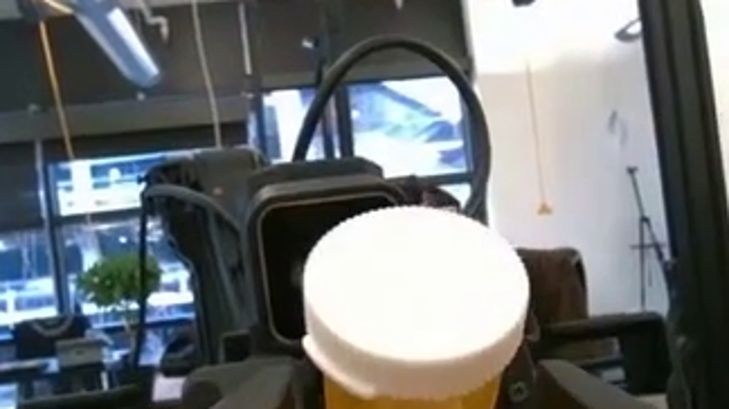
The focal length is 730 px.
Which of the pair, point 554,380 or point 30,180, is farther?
point 30,180

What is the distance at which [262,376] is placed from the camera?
9.8 centimetres

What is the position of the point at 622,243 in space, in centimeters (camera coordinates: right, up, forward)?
(161.5, -25.4, 461.2)

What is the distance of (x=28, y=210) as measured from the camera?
4268 millimetres

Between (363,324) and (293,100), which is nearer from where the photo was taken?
(363,324)

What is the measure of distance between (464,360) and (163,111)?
464.0 centimetres

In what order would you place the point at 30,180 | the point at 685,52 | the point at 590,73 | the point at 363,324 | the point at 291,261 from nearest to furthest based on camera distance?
the point at 363,324 → the point at 291,261 → the point at 685,52 → the point at 30,180 → the point at 590,73

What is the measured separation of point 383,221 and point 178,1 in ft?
15.883

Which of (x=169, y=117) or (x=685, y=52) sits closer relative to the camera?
(x=685, y=52)

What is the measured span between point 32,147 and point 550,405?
4704mm

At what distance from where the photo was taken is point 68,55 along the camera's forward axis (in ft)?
14.629

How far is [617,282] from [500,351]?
15.711 feet

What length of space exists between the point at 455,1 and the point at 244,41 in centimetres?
142.2

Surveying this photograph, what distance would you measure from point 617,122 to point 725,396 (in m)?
4.413

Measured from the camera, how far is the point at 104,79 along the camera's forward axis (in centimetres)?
446.9

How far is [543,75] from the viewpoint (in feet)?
15.461

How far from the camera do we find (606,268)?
4587mm

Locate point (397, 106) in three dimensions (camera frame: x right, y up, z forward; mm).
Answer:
(206, 621, 4788)

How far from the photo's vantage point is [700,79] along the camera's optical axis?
553 millimetres

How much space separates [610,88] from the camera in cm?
471.9

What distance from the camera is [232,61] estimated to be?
4.622 meters

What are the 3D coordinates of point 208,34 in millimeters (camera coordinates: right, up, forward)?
(-985, 1057, 4655)

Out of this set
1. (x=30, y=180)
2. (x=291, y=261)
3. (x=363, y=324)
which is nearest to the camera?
(x=363, y=324)
